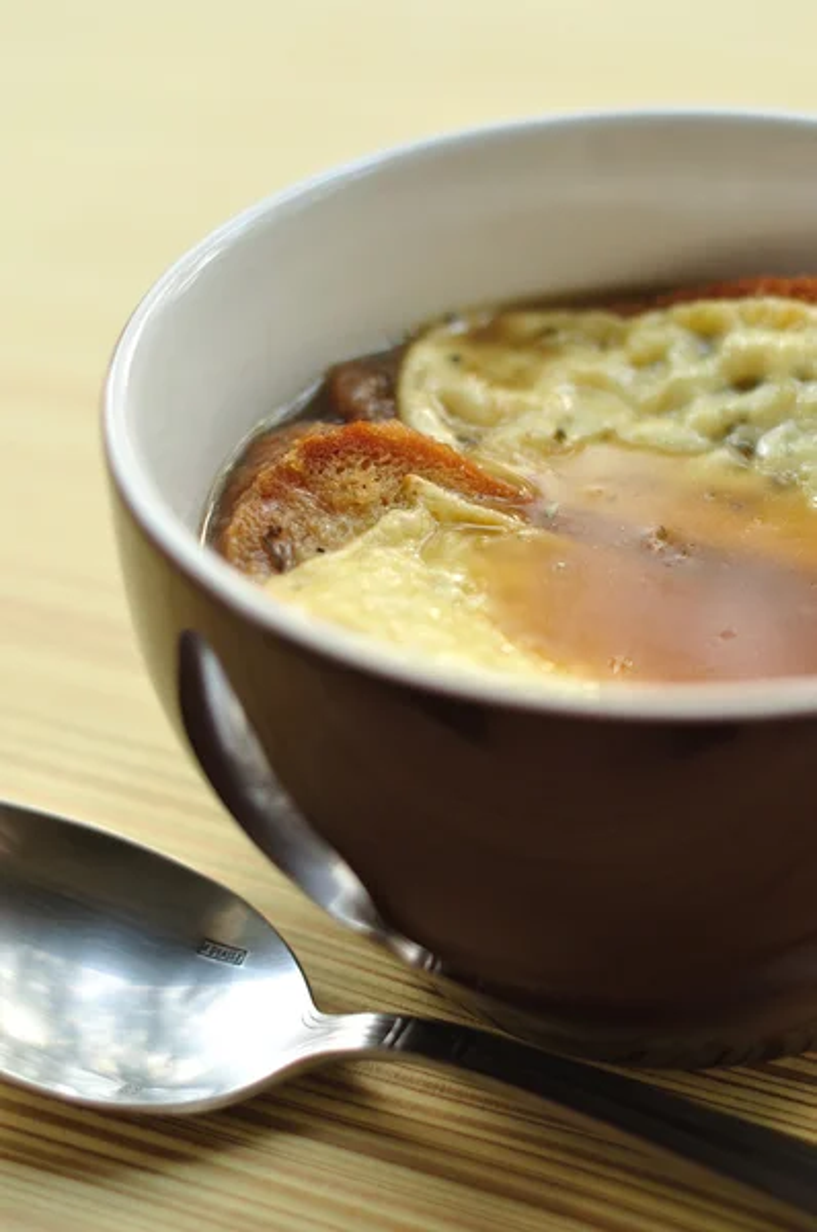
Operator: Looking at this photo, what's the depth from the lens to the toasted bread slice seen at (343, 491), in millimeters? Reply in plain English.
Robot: The camera is 247 mm from the toasted bread slice seen at (343, 491).
